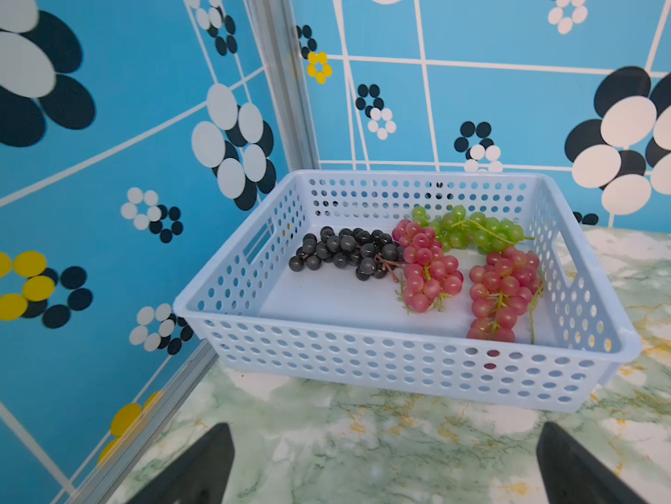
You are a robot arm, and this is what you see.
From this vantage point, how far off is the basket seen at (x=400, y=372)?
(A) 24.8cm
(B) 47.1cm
A
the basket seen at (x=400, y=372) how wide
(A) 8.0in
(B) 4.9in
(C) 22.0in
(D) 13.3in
D
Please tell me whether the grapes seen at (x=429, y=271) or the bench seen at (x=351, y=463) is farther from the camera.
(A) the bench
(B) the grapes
B
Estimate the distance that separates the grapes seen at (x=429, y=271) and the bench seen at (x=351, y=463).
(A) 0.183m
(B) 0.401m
A
